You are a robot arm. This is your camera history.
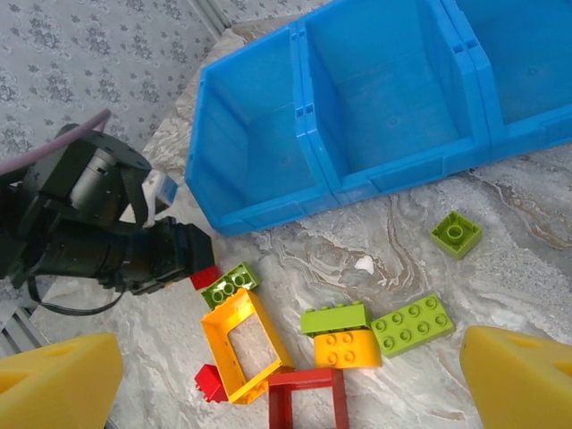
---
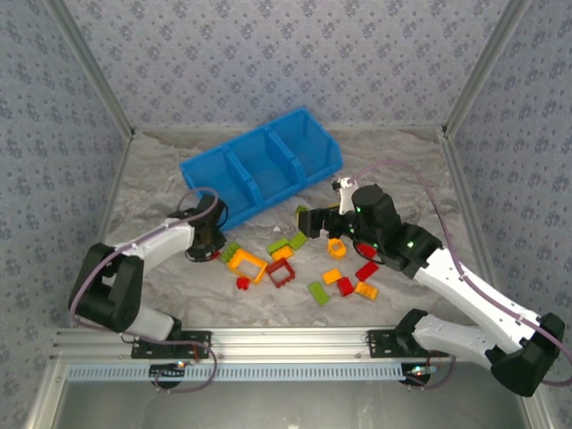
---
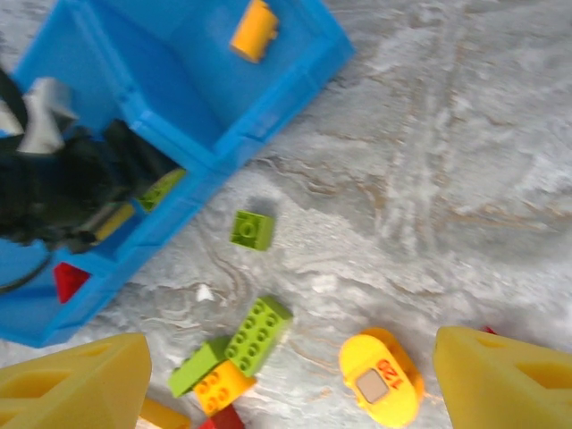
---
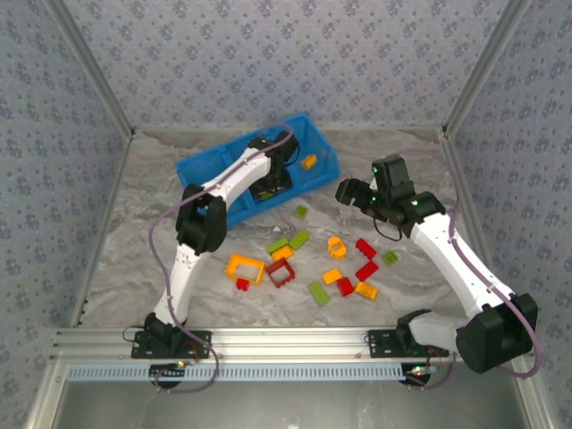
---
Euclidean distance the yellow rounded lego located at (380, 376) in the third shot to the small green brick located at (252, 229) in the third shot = 15.5 cm.
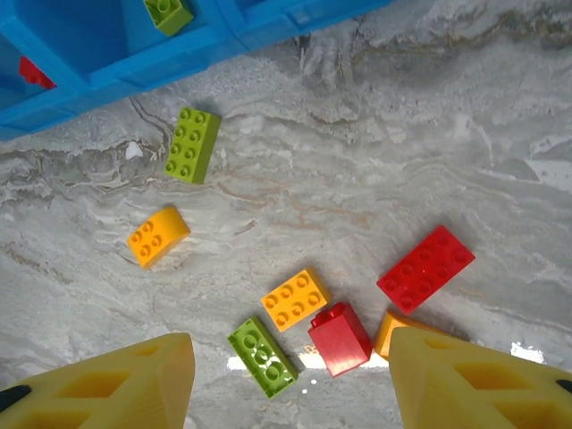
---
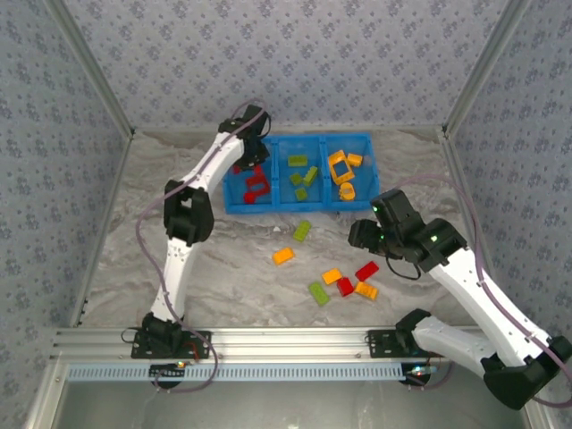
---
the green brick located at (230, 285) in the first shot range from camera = 40.6 cm.
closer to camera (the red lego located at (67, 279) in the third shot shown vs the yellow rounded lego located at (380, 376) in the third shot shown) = The yellow rounded lego.
